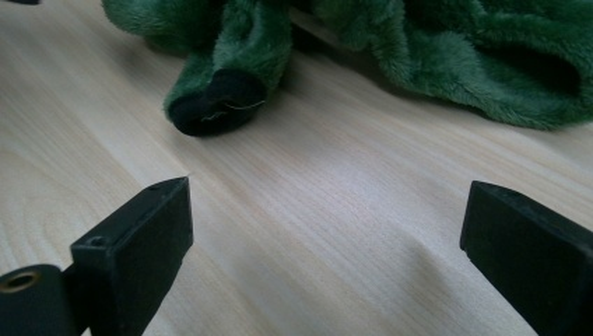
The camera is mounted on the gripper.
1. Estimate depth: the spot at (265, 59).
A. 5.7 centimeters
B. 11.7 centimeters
B.
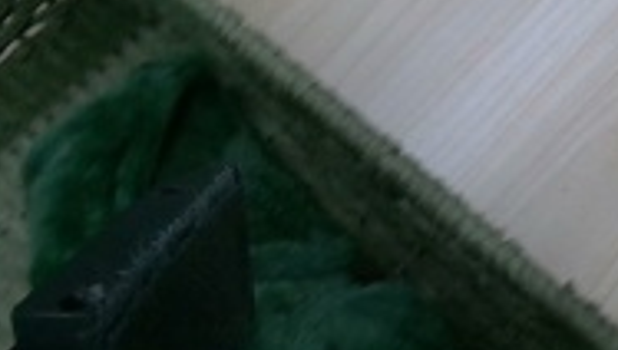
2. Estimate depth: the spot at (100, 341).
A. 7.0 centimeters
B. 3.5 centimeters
A.
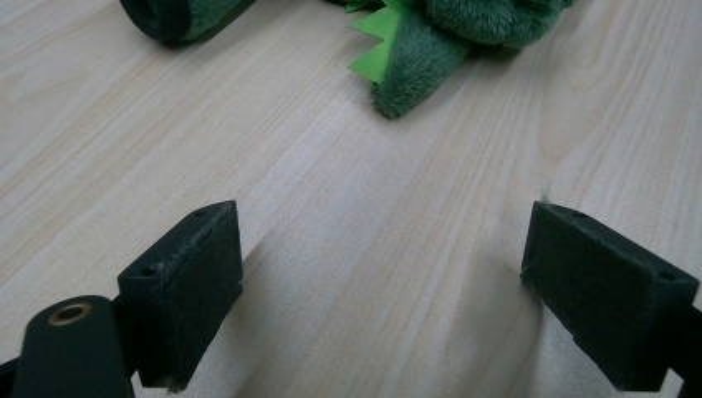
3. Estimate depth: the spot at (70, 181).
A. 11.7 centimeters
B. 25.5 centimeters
A.
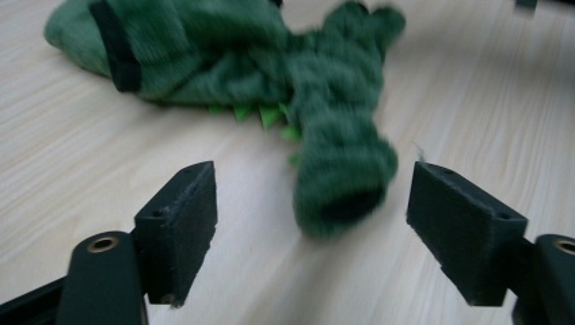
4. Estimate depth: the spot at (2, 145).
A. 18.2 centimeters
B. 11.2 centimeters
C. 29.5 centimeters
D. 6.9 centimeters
A.
